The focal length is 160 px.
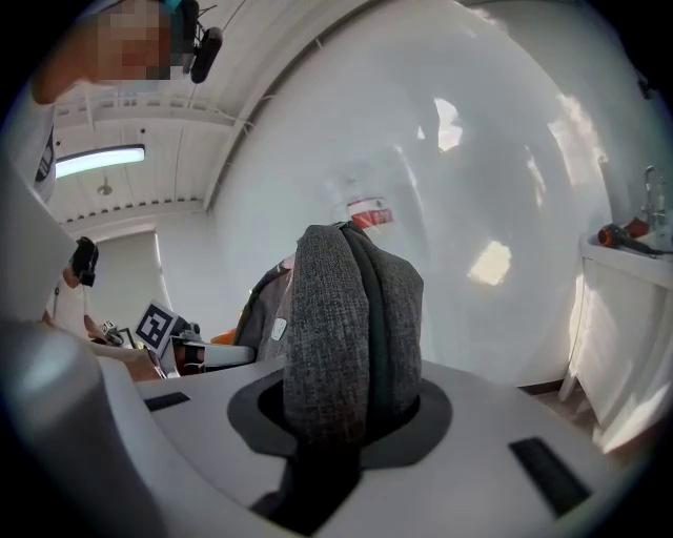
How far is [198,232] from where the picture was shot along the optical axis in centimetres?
213.9

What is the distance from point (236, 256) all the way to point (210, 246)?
3.033ft

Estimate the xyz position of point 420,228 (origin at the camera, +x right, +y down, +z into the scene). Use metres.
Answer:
(0.335, -0.175, 0.619)

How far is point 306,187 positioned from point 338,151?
301 mm

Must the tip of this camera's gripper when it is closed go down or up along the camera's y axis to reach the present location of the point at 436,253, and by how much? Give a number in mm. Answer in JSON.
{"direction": "up", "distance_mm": 121}

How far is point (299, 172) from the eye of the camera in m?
0.95

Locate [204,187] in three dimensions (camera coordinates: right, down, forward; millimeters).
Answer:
(-2176, -1328, 1932)

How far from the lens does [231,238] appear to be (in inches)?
73.49

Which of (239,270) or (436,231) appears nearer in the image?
(436,231)

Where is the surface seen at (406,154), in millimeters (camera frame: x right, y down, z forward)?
(284, -497, 572)

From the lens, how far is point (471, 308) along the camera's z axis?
1.811 ft

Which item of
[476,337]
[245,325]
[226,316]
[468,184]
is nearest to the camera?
[245,325]

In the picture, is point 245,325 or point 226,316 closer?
point 245,325

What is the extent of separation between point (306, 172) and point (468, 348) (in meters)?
1.32

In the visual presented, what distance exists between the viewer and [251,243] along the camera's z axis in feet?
5.03

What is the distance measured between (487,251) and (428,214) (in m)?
0.27

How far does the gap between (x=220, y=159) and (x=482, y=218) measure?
2521mm

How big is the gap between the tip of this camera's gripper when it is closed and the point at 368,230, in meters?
0.45

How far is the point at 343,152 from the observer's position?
741mm

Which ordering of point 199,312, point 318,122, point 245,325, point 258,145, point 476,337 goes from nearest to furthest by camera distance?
point 245,325, point 476,337, point 318,122, point 258,145, point 199,312

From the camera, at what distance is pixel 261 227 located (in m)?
1.36

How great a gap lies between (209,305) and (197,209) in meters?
1.68

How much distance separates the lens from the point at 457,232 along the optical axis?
53.2 centimetres

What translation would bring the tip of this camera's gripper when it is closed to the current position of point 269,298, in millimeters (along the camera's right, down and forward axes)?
(-92, -13, 105)

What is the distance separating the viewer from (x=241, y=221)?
1614 mm

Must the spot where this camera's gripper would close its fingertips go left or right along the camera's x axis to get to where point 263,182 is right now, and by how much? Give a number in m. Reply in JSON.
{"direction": "left", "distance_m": 0.671}

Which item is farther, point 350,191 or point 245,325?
point 350,191
